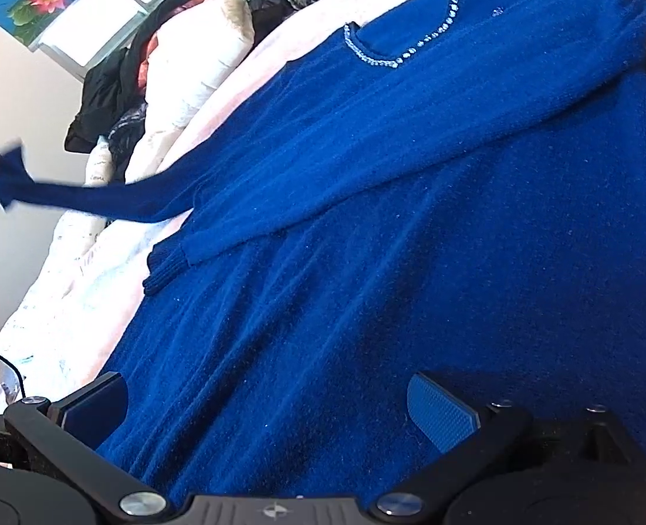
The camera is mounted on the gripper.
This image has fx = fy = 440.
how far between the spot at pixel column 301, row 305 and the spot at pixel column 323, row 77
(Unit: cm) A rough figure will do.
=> Looks like 26 centimetres.
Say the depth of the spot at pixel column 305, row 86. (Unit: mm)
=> Approximately 387 millimetres.
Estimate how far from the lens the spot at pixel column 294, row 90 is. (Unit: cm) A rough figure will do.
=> 39 centimetres.
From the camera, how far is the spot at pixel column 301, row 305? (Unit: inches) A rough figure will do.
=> About 8 inches.
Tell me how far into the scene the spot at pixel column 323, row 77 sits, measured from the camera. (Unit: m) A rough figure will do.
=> About 0.38 metres from the camera.
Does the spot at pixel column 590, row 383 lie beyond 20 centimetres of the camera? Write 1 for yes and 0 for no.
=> 0
